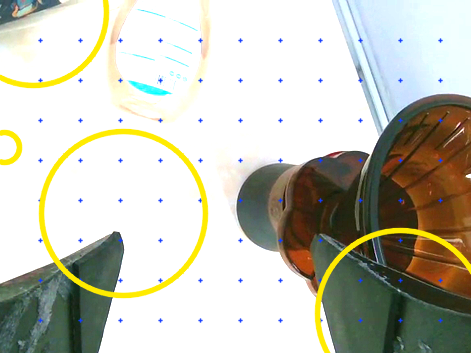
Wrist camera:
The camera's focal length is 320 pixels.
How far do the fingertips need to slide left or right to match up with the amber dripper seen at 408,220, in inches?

4.4 in to the right to line up with the amber dripper seen at 408,220.

